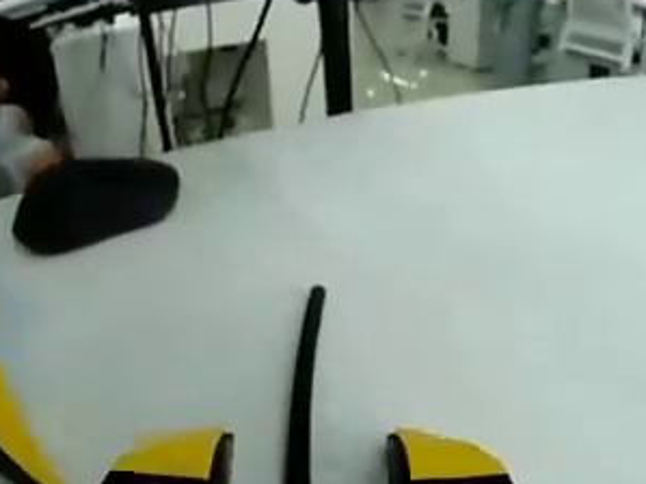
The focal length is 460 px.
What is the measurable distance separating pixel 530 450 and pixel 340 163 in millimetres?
220

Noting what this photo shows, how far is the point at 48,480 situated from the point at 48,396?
46 mm

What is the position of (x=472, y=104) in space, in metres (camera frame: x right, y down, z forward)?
(0.145, -0.130, 0.411)

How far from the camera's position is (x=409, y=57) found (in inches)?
158.45

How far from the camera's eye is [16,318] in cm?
17.1

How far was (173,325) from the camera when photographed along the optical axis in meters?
0.174

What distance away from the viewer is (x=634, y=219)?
230mm

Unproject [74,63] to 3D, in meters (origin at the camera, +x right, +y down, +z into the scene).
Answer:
(-0.776, -0.554, 1.205)

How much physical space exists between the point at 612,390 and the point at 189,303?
0.170 meters

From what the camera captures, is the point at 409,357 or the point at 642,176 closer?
the point at 409,357

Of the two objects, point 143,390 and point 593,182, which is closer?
point 143,390

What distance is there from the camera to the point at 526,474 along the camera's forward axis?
0.115 meters

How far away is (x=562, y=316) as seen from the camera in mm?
170

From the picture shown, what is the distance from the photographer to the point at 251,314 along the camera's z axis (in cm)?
17.9

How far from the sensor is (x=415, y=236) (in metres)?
0.223

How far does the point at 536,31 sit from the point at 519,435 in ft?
11.100

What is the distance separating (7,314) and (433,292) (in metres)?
0.191

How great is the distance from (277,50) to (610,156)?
147.9 cm

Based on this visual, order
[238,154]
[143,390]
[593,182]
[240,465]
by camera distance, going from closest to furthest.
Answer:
[240,465] → [143,390] → [593,182] → [238,154]

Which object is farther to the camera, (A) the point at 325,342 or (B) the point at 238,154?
(B) the point at 238,154

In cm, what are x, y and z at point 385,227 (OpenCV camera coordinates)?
(3.2, -0.7, 23.1)

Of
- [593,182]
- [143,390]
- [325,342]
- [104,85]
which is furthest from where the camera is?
[104,85]

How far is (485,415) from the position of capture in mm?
134
